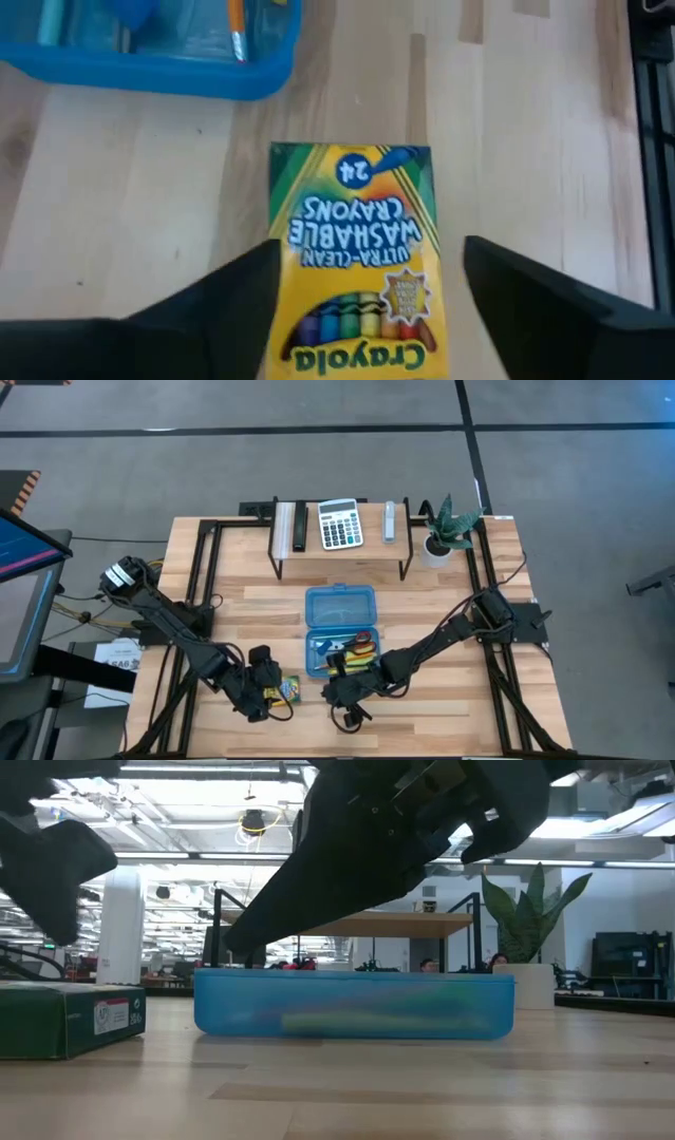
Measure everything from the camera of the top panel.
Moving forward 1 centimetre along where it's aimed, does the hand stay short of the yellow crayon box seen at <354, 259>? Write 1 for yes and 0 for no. 1
